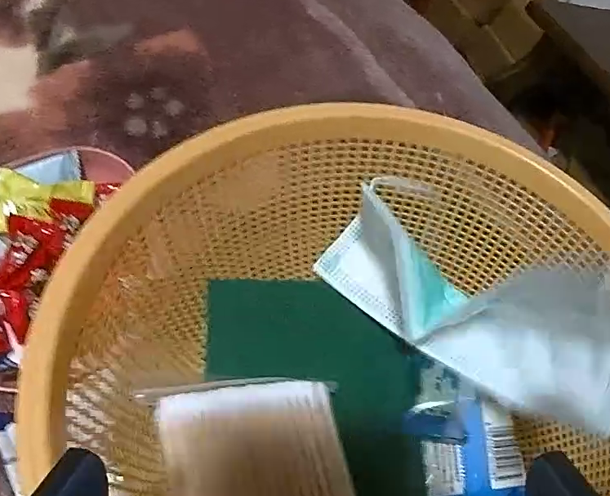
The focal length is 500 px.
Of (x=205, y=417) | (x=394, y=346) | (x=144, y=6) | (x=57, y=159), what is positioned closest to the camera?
(x=205, y=417)

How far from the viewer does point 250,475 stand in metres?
0.17

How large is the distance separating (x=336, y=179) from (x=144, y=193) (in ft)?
0.33

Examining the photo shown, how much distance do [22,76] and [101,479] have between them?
0.36m

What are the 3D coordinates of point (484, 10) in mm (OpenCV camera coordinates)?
(489, -680, 1237)

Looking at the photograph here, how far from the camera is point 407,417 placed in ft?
0.72

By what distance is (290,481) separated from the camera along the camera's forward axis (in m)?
0.17

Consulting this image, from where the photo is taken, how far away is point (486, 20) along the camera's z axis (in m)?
1.26

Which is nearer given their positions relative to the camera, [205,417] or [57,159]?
[205,417]

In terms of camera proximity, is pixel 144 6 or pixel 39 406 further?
pixel 144 6

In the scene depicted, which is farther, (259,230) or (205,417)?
(259,230)

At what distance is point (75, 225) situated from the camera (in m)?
0.27

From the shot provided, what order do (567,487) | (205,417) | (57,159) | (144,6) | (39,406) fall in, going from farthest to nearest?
(144,6) → (57,159) → (205,417) → (39,406) → (567,487)

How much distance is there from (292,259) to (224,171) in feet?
0.21

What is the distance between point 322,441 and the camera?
189mm

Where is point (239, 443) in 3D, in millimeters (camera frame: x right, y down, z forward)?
(-25, 74, 180)

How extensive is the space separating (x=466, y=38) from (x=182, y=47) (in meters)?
1.18

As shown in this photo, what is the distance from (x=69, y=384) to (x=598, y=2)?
1529mm

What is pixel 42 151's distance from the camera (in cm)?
30.6

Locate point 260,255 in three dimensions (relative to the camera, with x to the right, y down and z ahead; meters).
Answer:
(-0.022, 0.004, 0.253)

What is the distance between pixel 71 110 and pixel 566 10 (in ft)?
3.17

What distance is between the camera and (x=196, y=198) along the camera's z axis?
8.58 inches

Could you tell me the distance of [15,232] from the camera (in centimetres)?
25.1
